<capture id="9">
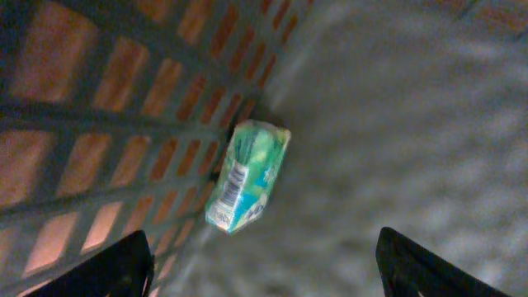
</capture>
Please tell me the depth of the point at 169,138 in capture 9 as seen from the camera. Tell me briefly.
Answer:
Its depth is about 139 millimetres.
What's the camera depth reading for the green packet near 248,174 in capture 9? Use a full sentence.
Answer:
The green packet near 248,174 in capture 9 sits about 169 millimetres away.
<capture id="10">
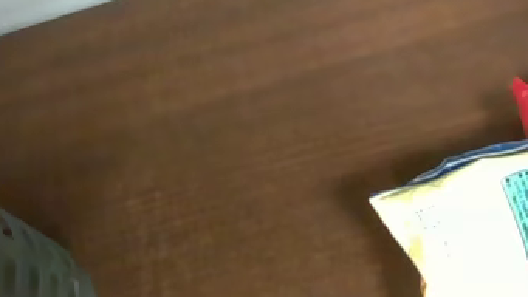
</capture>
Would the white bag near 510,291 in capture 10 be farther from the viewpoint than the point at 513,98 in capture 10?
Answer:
No
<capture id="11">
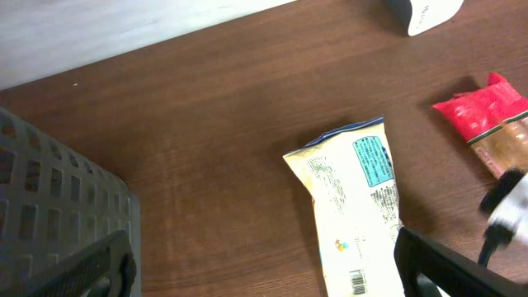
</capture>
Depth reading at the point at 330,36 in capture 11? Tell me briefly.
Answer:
442 millimetres.
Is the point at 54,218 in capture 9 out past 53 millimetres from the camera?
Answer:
Yes
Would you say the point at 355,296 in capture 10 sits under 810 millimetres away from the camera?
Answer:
Yes
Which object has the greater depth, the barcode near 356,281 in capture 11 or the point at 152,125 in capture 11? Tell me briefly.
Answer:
Probably the point at 152,125 in capture 11.
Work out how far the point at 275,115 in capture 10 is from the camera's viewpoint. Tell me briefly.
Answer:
436 millimetres, roughly.
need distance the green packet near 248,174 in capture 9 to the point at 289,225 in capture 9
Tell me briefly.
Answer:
Best guess: 77 millimetres.
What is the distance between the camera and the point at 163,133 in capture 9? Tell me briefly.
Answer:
Close to 133 millimetres.
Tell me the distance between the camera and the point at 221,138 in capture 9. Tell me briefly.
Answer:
Roughly 188 millimetres from the viewpoint.
